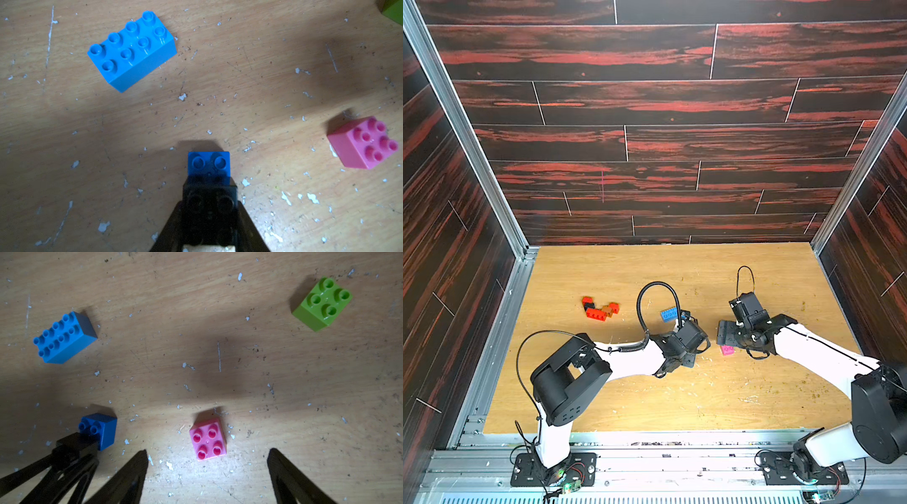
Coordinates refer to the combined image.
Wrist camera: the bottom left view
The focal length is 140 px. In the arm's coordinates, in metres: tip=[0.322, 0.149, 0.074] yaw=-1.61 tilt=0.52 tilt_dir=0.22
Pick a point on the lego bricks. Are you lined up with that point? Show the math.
Lego bricks: at (207, 439)
Spot straight below the gripper: (210, 434)
Gap right in the image: about -0.003 m
Gap up in the image: about -0.006 m
Image right, in the arm's axes = (cos(yaw), sin(yaw)) = (cos(-1.61), sin(-1.61)) = (-0.039, -0.999)
Image up, in the arm's axes = (-sin(yaw), cos(yaw)) = (0.999, -0.039)
Move = gap right * image right + gap up * image up = -0.003 * (-0.039, -0.999) + (-0.006) * (0.999, -0.039) = (-0.006, 0.003) m
New position = tip + move = (0.322, 0.149) + (-0.006, 0.003) = (0.316, 0.152) m
Length of the move = sqrt((-0.006)^2 + 0.003^2) = 0.007 m
Lined up (within 0.02 m)? 0.007 < 0.02, so yes
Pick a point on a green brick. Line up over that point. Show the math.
Green brick: at (322, 303)
Spot straight below the gripper: (210, 434)
Gap right in the image: about 0.103 m
Gap up in the image: about 0.116 m
Image right, in the arm's axes = (cos(yaw), sin(yaw)) = (cos(-1.61), sin(-1.61)) = (-0.039, -0.999)
Image up, in the arm's axes = (-sin(yaw), cos(yaw)) = (0.999, -0.039)
Move = gap right * image right + gap up * image up = 0.103 * (-0.039, -0.999) + 0.116 * (0.999, -0.039) = (0.112, -0.107) m
New position = tip + move = (0.322, 0.149) + (0.112, -0.107) = (0.434, 0.042) m
Length of the move = sqrt(0.112^2 + (-0.107)^2) = 0.155 m
Lined up already (within 0.02 m)? 0.155 >= 0.02, so no
